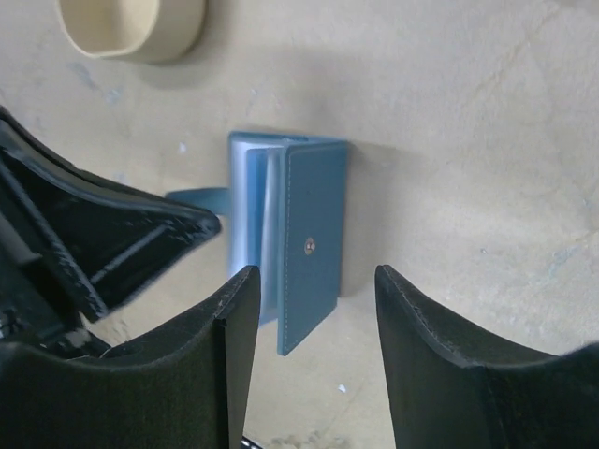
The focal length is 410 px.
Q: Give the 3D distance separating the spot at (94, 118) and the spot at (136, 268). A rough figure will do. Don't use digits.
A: Two hundred four millimetres.
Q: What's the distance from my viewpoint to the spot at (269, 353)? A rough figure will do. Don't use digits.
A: Three hundred ten millimetres.
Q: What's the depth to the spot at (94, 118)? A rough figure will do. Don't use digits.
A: Three hundred sixty-one millimetres.
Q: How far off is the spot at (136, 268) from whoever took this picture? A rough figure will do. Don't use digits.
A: Two hundred nineteen millimetres.
